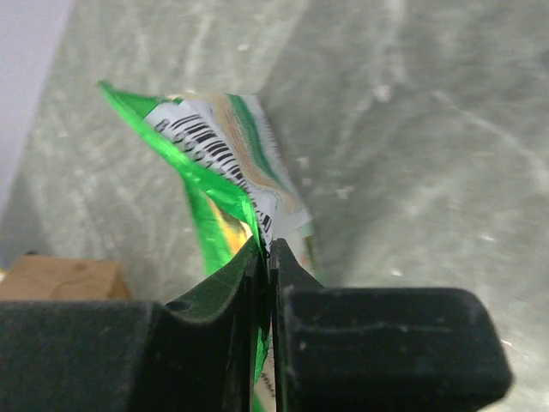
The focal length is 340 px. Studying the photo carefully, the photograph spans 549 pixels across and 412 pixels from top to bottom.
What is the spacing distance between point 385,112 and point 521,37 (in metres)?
0.08

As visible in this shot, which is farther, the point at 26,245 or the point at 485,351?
the point at 26,245

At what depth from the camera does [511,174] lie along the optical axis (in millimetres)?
188

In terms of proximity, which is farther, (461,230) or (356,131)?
(356,131)

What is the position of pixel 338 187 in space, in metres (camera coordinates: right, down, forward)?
(0.043, -0.012, 0.253)

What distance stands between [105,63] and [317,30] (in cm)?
30.5

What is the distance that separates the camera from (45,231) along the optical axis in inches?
24.03

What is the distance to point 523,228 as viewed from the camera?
188 mm

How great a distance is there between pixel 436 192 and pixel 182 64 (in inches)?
10.52

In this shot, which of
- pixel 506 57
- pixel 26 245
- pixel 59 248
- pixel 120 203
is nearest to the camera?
pixel 506 57

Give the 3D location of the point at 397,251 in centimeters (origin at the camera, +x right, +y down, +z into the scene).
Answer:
(8.0, 3.3, 23.2)

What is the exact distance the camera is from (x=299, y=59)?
258 millimetres

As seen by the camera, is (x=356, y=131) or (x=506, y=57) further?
(x=356, y=131)

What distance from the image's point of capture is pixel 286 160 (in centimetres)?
27.6

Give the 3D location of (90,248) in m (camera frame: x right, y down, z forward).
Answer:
(-0.290, 0.068, 0.510)

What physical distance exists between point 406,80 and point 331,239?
0.12 m

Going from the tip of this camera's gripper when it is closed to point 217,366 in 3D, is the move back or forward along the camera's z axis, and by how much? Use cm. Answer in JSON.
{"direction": "back", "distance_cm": 9.4}

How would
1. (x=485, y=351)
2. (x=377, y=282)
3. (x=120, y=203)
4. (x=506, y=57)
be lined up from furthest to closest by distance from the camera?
(x=120, y=203) → (x=377, y=282) → (x=506, y=57) → (x=485, y=351)

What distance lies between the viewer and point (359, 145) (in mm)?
239

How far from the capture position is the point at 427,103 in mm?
209

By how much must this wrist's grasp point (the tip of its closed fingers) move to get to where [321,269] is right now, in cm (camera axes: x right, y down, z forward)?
(3.5, 3.5, 12.0)

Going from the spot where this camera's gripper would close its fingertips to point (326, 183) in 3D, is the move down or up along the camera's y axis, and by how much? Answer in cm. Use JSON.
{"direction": "up", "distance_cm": 3.2}

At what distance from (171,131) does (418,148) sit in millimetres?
154

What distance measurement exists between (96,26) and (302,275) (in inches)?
18.51

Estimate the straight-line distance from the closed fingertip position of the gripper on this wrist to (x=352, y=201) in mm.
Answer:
114

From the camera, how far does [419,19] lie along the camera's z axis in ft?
0.67

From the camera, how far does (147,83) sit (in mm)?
374
